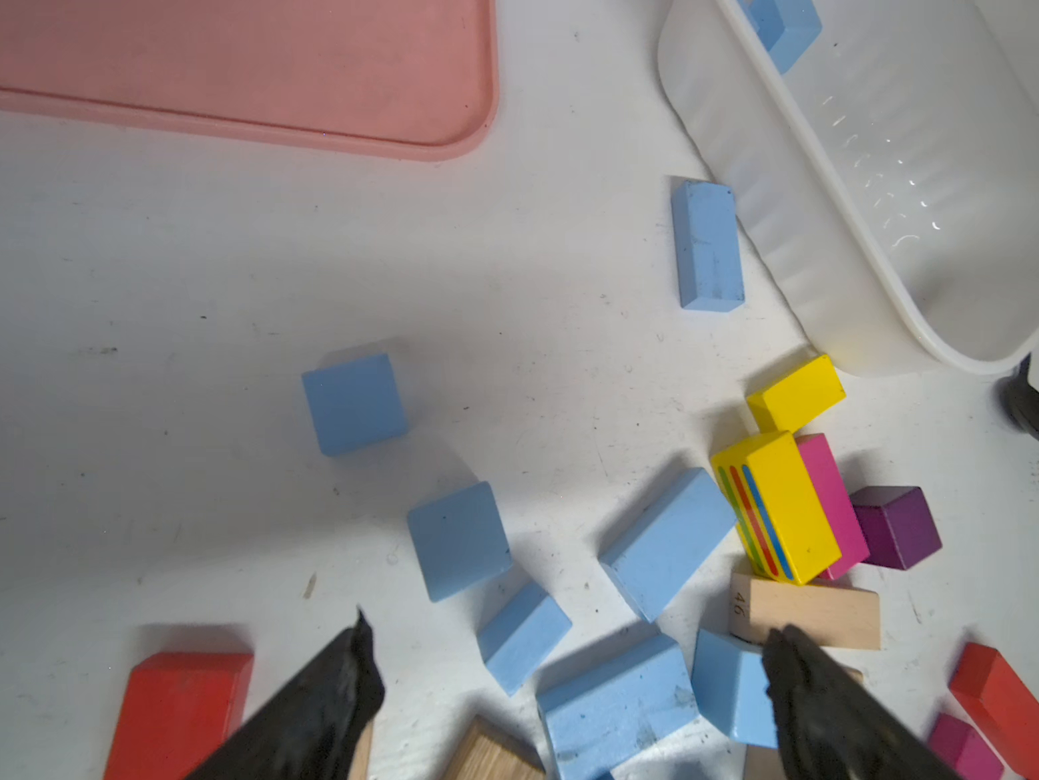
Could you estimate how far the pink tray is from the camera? 8 in
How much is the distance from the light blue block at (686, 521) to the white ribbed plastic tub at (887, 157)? 11 in
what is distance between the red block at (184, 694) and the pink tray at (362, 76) 9 in
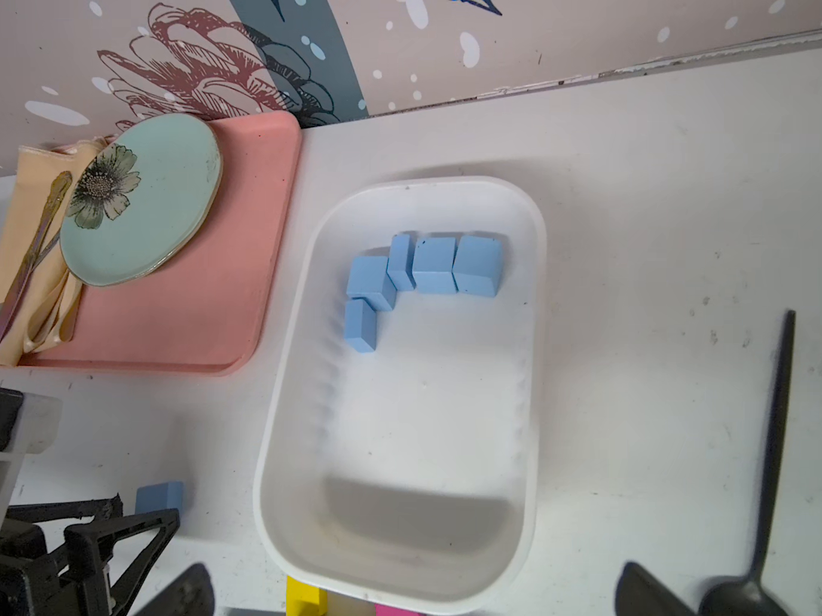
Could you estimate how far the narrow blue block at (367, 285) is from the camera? 12 in
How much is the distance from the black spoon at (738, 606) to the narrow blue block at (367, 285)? 11 in
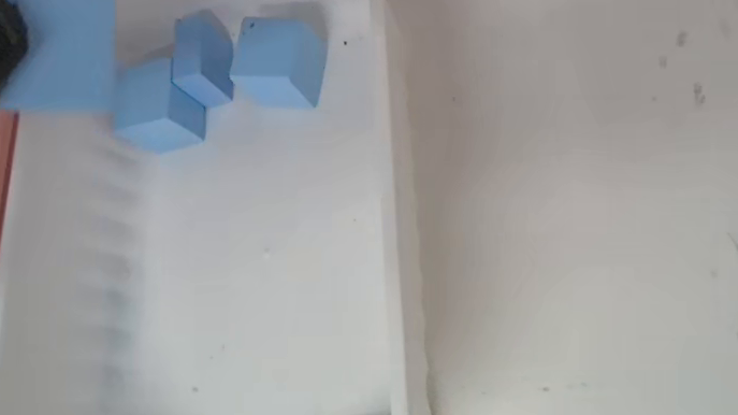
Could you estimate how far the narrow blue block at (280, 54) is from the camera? 12 in
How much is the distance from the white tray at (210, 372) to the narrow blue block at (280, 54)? 5 in
